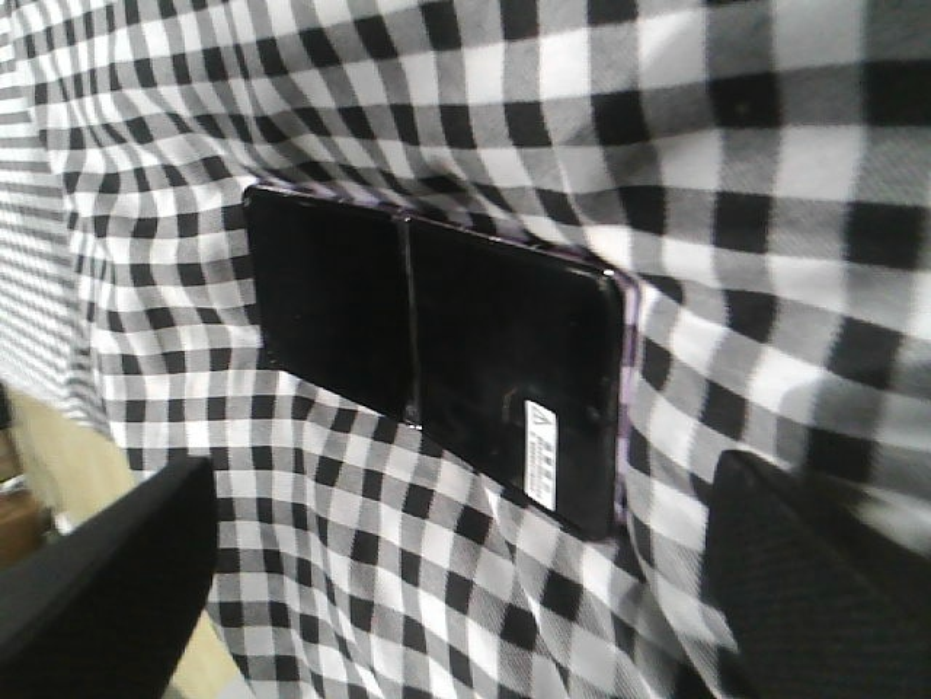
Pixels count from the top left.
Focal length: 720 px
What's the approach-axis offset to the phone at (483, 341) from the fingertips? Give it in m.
About 0.077 meters.
